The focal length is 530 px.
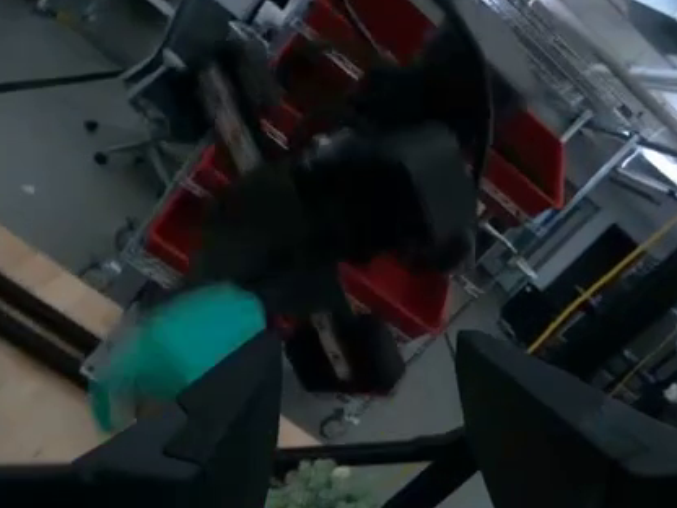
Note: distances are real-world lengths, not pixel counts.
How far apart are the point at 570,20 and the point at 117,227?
3.784 meters

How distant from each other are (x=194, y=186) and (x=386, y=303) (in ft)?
2.760

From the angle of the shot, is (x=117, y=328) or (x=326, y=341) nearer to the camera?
(x=326, y=341)

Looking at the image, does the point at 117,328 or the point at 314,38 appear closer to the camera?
the point at 117,328

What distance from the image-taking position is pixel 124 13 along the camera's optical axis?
14.927ft

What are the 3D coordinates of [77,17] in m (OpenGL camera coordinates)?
(-2.277, 2.062, -4.503)

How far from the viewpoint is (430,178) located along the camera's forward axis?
236mm

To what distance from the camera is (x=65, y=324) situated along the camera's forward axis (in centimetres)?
65.7

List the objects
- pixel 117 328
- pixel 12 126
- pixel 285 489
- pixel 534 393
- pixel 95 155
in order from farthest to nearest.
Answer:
pixel 95 155 > pixel 12 126 > pixel 117 328 > pixel 285 489 > pixel 534 393

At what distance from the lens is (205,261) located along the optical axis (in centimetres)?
25.0

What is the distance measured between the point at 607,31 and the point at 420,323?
11.284 ft

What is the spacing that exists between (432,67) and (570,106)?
479.6 centimetres

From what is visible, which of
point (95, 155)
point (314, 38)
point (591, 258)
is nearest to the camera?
point (314, 38)

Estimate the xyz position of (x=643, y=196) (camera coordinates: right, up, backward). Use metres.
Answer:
(2.802, 0.531, -4.908)

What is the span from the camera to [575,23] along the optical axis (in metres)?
4.215

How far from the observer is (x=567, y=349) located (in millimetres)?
599

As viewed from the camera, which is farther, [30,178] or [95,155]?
[95,155]

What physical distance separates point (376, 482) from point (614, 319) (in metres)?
0.331

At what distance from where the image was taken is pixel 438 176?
0.781 ft

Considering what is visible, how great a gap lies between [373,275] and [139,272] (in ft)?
3.005

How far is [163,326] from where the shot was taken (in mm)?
203

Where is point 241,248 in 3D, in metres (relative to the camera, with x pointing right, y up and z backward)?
(-0.045, 0.003, -0.243)

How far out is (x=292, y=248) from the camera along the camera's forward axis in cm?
24.0
